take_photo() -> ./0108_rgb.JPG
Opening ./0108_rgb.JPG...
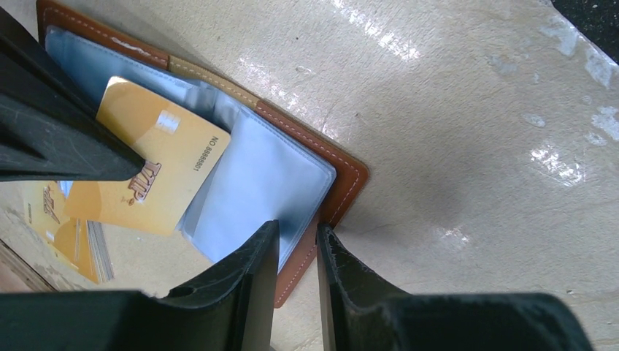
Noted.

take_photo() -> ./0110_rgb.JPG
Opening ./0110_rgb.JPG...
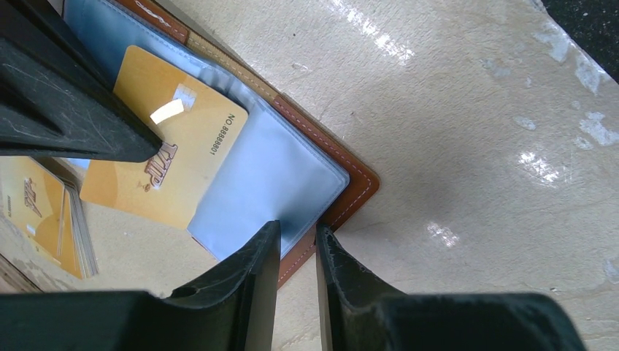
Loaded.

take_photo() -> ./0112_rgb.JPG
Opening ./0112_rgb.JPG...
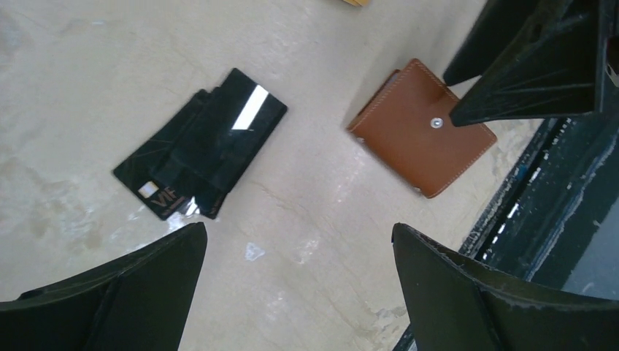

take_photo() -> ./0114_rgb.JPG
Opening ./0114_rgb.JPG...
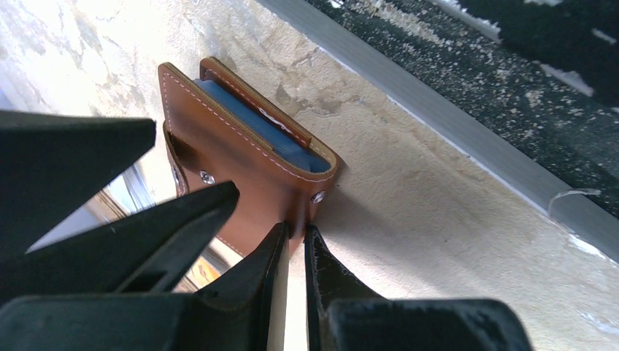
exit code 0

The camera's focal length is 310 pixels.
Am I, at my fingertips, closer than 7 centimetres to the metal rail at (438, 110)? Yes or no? No.
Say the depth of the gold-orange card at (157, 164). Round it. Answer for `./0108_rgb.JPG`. 15 centimetres.
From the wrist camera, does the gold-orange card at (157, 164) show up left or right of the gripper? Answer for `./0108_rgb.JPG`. Left.
